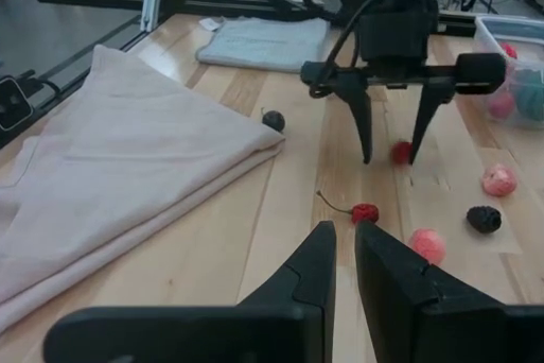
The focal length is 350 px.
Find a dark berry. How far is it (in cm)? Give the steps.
Position in the image: (484, 215)
Opposite edges: (484, 206), (484, 232)
Span in pixels = 232 − 206 = 26 px
Real span ≈ 2.2 cm
Depth = focal length × real span ÷ span in pixels = 350 × 2.2 ÷ 26 = 29.6 cm
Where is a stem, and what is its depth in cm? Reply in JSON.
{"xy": [318, 192], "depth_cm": 31.5}
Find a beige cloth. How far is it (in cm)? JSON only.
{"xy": [144, 147], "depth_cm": 34.3}
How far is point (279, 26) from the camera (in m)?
0.622
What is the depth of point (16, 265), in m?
0.222
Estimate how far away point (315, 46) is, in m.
0.548
